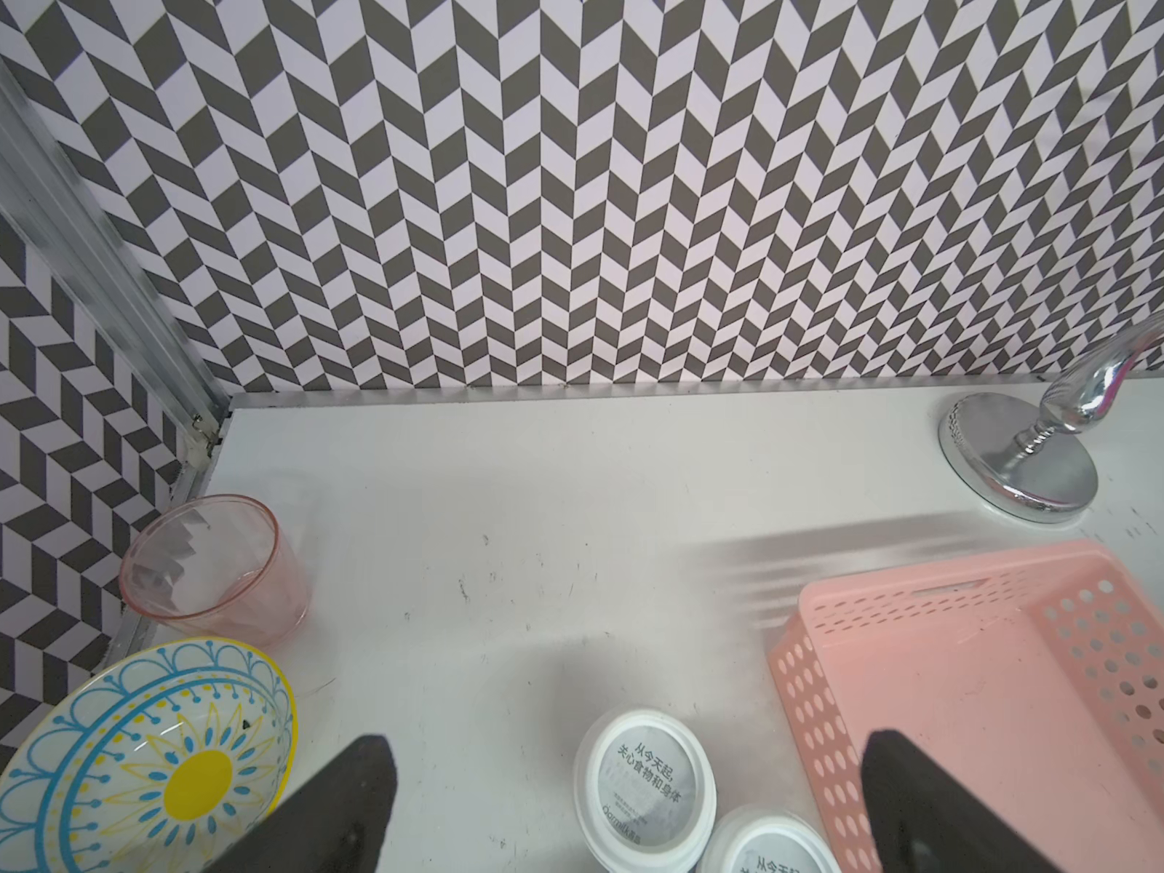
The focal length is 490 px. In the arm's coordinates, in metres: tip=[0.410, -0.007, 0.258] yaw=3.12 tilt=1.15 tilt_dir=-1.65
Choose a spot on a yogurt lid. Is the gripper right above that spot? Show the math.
Yogurt lid: pixel (762, 841)
Where the gripper would land: (546, 834)
Error right in the image ~ 0.101 m
Error up in the image ~ -0.006 m
Image right, in the arm's axes = (cos(yaw), sin(yaw)) = (cos(3.12), sin(3.12)) = (-1.000, 0.022)
Image up, in the arm's axes = (-sin(yaw), cos(yaw)) = (-0.022, -1.000)
Move = error right * image right + error up * image up = 0.101 * (-1.000, 0.022) + (-0.006) * (-0.022, -1.000) = (-0.101, 0.008) m
Goal = tip + move = (0.410, -0.007) + (-0.101, 0.008) = (0.309, 0.001) m
Distance to move = sqrt((-0.101)**2 + 0.008**2) = 0.101 m
Lined up (within 0.02 m)? 0.101 >= 0.02, so no
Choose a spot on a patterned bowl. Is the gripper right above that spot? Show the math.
Patterned bowl: pixel (151, 765)
Where the gripper would land: (546, 834)
Error right in the image ~ -0.218 m
Error up in the image ~ 0.027 m
Image right, in the arm's axes = (cos(yaw), sin(yaw)) = (cos(3.12), sin(3.12)) = (-1.000, 0.022)
Image up, in the arm's axes = (-sin(yaw), cos(yaw)) = (-0.022, -1.000)
Move = error right * image right + error up * image up = -0.218 * (-1.000, 0.022) + 0.027 * (-0.022, -1.000) = (0.217, -0.032) m
Goal = tip + move = (0.410, -0.007) + (0.217, -0.032) = (0.627, -0.039) m
Distance to move = sqrt(0.217**2 + (-0.032)**2) = 0.219 m
Lined up (within 0.02 m)? 0.219 >= 0.02, so no
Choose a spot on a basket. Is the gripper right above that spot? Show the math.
Basket: pixel (1015, 656)
Where the gripper would land: (546, 834)
Error right in the image ~ 0.362 m
Error up in the image ~ 0.108 m
Image right, in the arm's axes = (cos(yaw), sin(yaw)) = (cos(3.12), sin(3.12)) = (-1.000, 0.022)
Image up, in the arm's axes = (-sin(yaw), cos(yaw)) = (-0.022, -1.000)
Move = error right * image right + error up * image up = 0.362 * (-1.000, 0.022) + 0.108 * (-0.022, -1.000) = (-0.364, -0.100) m
Goal = tip + move = (0.410, -0.007) + (-0.364, -0.100) = (0.046, -0.107) m
Distance to move = sqrt((-0.364)**2 + (-0.100)**2) = 0.377 m
Lined up (within 0.02 m)? 0.377 >= 0.02, so no
